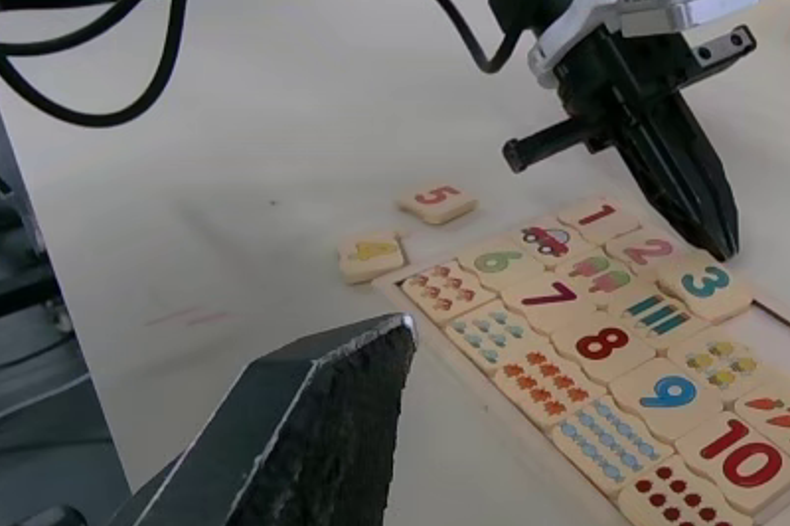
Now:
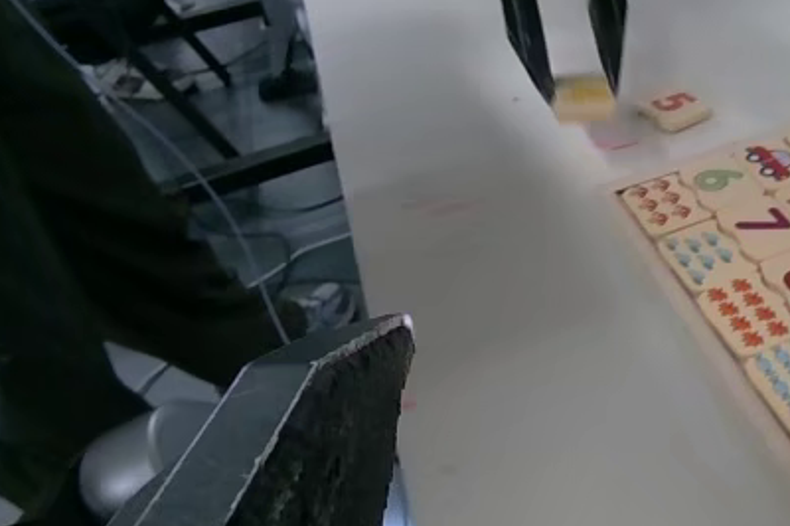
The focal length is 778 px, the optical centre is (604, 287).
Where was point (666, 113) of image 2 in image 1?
[431, 207]
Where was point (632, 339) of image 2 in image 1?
[431, 426]
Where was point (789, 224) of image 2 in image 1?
[573, 295]
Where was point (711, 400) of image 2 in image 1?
[522, 474]
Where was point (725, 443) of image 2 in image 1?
[543, 515]
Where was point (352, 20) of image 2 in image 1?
[69, 133]
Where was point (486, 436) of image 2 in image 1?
out of view
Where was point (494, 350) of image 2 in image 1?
hidden
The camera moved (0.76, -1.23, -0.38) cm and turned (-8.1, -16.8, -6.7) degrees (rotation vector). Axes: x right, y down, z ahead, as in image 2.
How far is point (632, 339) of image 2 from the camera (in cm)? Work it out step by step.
Match in image 1: (431, 426)
Lens distortion: small
Without the rotation = (431, 426) rotated by (8.1, 16.8, 6.7) degrees = (655, 305)
Parallax in y = 305 - 339 = -34 px
Pixels from centre = 305 - 287 = 18 px
Depth = (focal length × move down - pixels from centre × move ahead) / parallax = (778 × (-1.23) - 18 × (-0.38)) / (-34) = (-956.94 - (-6.84)) / (-34) = -950.1 / (-34) = 27.9 cm
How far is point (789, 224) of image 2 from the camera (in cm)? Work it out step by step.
Match in image 1: (573, 295)
Lens distortion: small
Without the rotation = (573, 295) rotated by (8.1, 16.8, 6.7) degrees = (812, 192)
Parallax in y = 192 - 224 = -32 px
Pixels from centre = 192 - 287 = -95 px
Depth = (focal length × move down - pixels from centre × move ahead) / parallax = (778 × (-1.23) - (-95) × (-0.38)) / (-32) = (-956.94 - 36.1) / (-32) = -993.04 / (-32) = 31.0 cm
